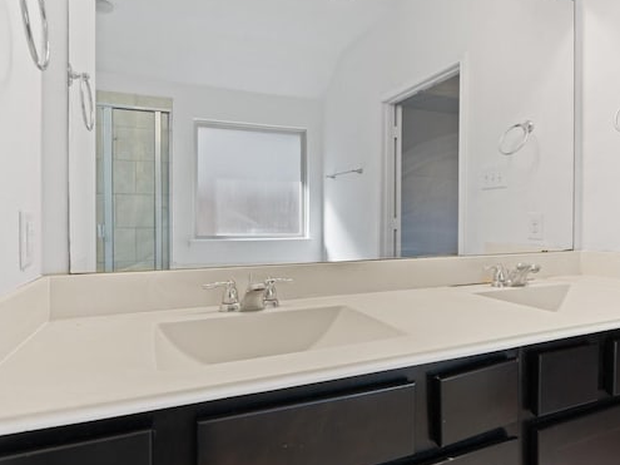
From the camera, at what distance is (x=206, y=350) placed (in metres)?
0.98

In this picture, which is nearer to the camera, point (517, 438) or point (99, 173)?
point (517, 438)

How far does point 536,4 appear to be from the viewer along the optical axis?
158cm

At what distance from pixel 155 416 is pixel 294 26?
1138mm

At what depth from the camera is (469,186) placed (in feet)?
4.99

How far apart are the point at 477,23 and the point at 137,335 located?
154 centimetres

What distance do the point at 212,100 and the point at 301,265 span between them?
537 millimetres

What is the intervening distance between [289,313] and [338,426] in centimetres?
43

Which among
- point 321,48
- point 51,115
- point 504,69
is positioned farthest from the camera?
point 504,69

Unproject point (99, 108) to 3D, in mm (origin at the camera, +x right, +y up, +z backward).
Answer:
(-540, 321, -1090)

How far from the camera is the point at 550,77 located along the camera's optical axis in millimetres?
1619

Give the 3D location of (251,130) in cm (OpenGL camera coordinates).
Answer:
(-17, 30, -122)

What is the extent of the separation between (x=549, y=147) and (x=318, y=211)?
1.06 metres

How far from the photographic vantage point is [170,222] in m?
1.14

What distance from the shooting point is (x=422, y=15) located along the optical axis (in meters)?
1.40

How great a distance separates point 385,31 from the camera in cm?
136

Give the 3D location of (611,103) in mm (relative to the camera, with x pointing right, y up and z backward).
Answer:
(1183, 505, -1519)

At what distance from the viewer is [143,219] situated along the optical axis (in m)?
1.11

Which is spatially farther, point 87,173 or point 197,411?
point 87,173

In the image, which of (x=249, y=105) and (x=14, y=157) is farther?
(x=249, y=105)

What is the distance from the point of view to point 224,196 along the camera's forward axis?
1.20 m

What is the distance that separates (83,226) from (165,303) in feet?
0.92

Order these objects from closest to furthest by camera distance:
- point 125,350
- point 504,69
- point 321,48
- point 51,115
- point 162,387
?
point 162,387 → point 125,350 → point 51,115 → point 321,48 → point 504,69
